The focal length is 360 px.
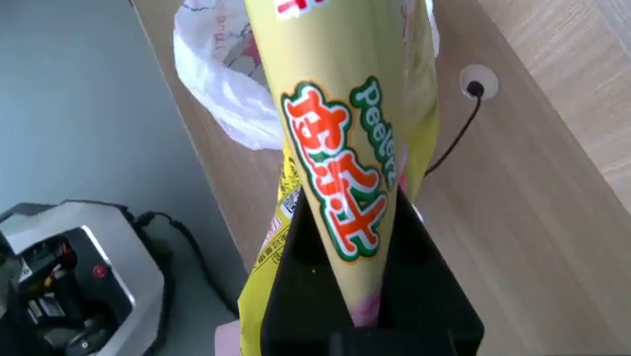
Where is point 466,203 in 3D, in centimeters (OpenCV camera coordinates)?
(19.6, 3.3, 46.5)

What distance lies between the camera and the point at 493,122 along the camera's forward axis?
499 millimetres

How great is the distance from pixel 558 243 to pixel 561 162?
0.113 metres

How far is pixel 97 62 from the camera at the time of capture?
1317 millimetres

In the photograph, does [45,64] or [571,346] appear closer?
[571,346]

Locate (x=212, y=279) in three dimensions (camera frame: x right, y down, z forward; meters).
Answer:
(-0.331, 0.325, 1.141)

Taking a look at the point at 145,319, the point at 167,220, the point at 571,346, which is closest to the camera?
the point at 571,346

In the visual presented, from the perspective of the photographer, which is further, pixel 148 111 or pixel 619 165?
pixel 148 111

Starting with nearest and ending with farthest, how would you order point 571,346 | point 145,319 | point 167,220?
point 571,346
point 145,319
point 167,220

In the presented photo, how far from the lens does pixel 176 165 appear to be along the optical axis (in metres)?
1.229

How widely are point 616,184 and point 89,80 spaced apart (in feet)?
5.019

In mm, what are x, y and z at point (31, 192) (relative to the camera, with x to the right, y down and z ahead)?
(-959, 50, 1181)

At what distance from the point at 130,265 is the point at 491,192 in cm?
93.1

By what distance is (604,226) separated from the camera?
470mm

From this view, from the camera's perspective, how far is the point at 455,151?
48.2 cm

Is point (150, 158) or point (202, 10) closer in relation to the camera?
point (202, 10)

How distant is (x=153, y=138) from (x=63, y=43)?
1.785 feet

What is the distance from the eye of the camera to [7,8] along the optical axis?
1.340 metres

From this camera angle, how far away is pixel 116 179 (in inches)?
47.67

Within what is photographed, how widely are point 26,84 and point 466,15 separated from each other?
1.482 meters

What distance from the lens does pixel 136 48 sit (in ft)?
4.398

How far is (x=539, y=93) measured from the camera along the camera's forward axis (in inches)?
20.28

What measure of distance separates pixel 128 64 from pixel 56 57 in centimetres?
27.1
